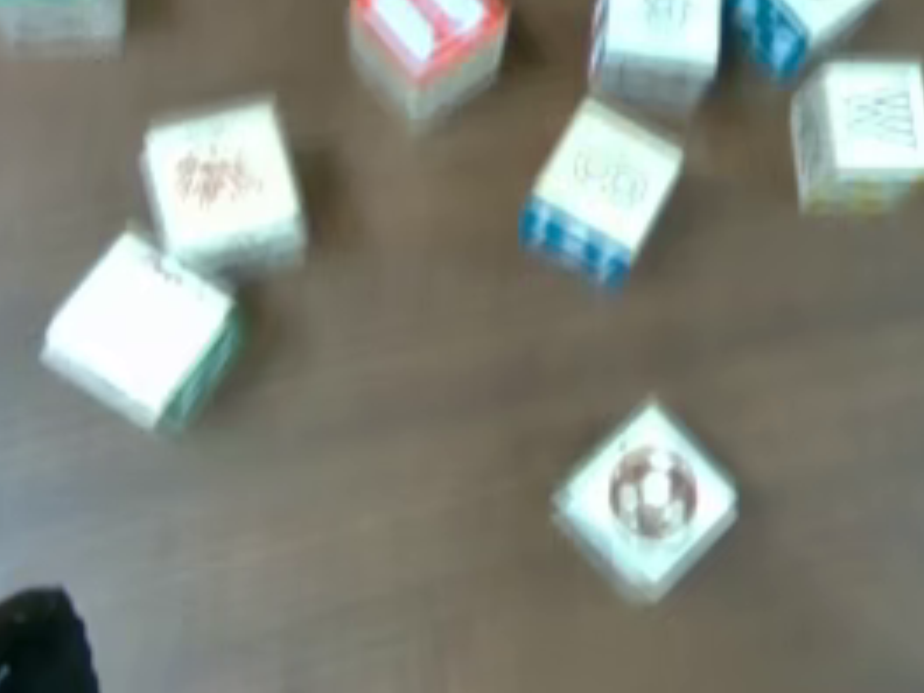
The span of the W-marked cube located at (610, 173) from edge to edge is 3 cm.
